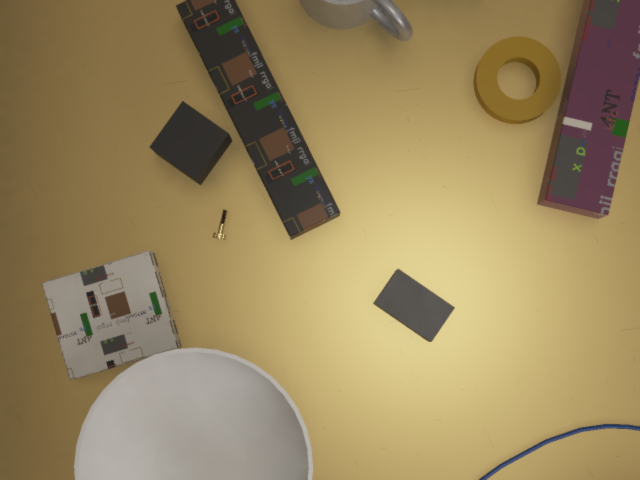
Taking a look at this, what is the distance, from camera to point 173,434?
102.4 centimetres

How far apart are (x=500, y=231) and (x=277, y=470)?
24.5 cm

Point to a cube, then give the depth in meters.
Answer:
(191, 143), 0.999 meters

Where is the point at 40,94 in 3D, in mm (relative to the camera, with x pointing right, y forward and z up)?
(-213, 1044, 111)

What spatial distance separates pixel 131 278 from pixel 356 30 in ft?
0.834

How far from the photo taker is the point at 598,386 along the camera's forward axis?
40.56 inches

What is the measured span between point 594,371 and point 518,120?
0.197 metres

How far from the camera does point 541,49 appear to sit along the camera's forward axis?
40.43 inches

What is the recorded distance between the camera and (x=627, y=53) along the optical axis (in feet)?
3.305

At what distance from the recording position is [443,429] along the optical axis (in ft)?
3.373

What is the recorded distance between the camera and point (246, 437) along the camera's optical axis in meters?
1.023

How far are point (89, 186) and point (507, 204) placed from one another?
0.317 meters

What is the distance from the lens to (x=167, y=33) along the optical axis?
1.047m

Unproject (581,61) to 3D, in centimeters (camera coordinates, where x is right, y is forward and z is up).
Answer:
(19.2, 100.7, 13.1)

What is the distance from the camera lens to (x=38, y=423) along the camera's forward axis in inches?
40.48
